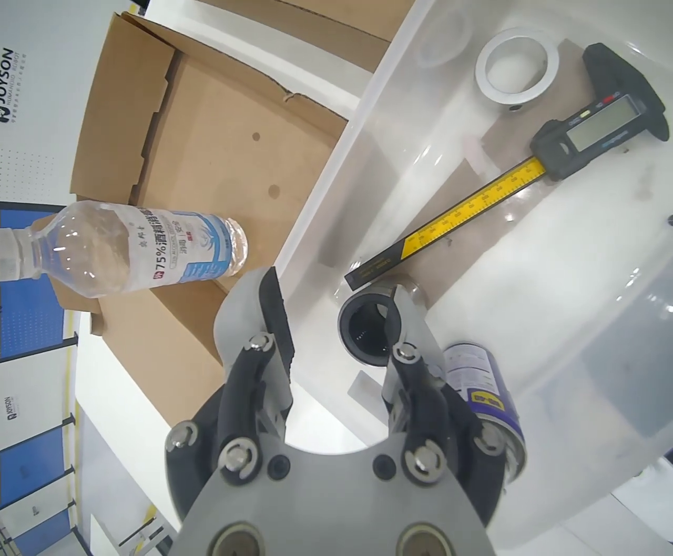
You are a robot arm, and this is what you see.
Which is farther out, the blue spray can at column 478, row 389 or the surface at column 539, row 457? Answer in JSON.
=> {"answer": "surface at column 539, row 457"}
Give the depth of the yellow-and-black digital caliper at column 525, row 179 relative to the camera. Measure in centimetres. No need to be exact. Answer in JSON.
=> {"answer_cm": 16}
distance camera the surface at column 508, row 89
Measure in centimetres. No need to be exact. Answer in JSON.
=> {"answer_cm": 16}
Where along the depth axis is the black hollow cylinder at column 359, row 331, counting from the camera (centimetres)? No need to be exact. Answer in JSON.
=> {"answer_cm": 16}
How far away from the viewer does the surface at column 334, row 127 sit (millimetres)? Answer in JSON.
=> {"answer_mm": 178}
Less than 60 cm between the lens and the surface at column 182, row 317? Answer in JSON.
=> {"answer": true}
